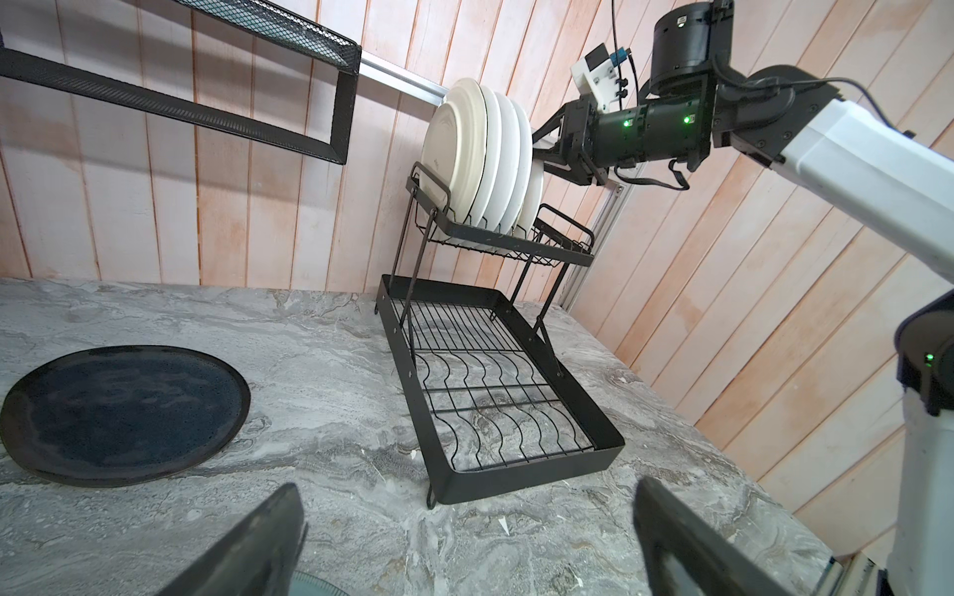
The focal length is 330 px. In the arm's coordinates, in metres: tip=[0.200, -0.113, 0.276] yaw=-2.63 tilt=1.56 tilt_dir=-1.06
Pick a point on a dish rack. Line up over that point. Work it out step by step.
Dish rack: at (512, 429)
Where the gripper would land: below the picture
Offset right in the picture ≈ 0.162 m
Offset up in the picture ≈ 0.321 m
Picture right, in the arm's axes = (cos(yaw), sin(yaw)) = (cos(-2.63), sin(-2.63)) = (-0.872, -0.490)
Picture up, in the arm's axes = (-sin(yaw), cos(yaw)) = (0.490, -0.872)
Move = offset right * picture right + offset up * picture up = 0.162 * (-0.872, -0.490) + 0.321 * (0.490, -0.872) = (0.016, -0.359) m
Goal = tip + move = (0.200, -0.113) + (0.016, -0.359) = (0.216, -0.472) m
Distance to move = sqrt(0.016^2 + (-0.359)^2) = 0.359 m
Lined up before moving (within 0.02 m)? 0.359 >= 0.02, so no
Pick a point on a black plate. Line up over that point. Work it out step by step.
Black plate: at (120, 414)
Where the gripper would land: below the picture
Offset right in the picture ≈ -0.287 m
Offset up in the picture ≈ 0.200 m
Picture right, in the arm's axes = (cos(yaw), sin(yaw)) = (cos(-2.63), sin(-2.63)) = (-0.872, -0.490)
Picture up, in the arm's axes = (-sin(yaw), cos(yaw)) = (0.490, -0.872)
Move = offset right * picture right + offset up * picture up = -0.287 * (-0.872, -0.490) + 0.200 * (0.490, -0.872) = (0.348, -0.034) m
Goal = tip + move = (0.200, -0.113) + (0.348, -0.034) = (0.548, -0.147) m
Distance to move = sqrt(0.348^2 + (-0.034)^2) = 0.350 m
Lined up before moving (within 0.02 m)? 0.350 >= 0.02, so no
